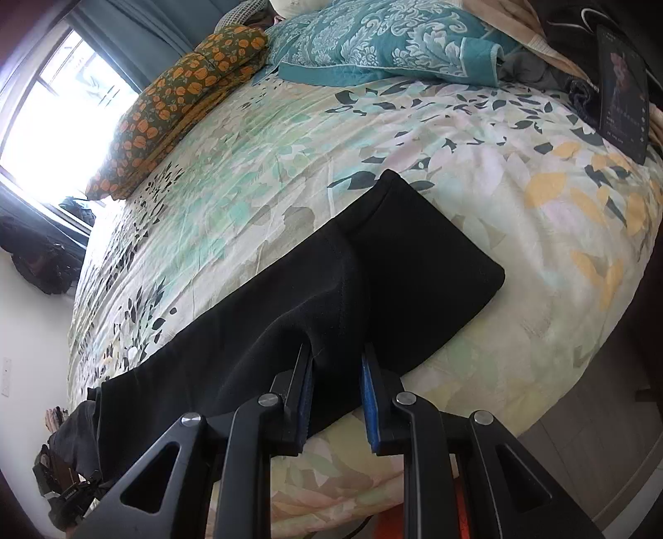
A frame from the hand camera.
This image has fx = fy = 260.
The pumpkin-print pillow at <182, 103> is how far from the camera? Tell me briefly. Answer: Roughly 63.6 cm.
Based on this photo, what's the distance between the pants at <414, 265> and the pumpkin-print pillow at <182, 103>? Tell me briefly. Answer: 102.2 cm
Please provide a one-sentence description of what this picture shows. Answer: A two-fingered black gripper is positioned before a bed with a leaf-patterned cover, on which a dark garment lies folded near several patterned pillows and a bright window.
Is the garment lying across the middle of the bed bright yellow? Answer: No, it is black.
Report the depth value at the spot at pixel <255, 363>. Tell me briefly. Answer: Maybe 16.5 cm.
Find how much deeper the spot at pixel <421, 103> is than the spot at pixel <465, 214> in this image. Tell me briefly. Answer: Approximately 8.1 cm.
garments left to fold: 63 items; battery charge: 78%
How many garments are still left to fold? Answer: There are 63 items left to fold.
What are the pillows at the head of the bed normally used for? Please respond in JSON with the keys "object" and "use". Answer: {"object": "pillow", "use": "supporting the head while resting or sleeping"}
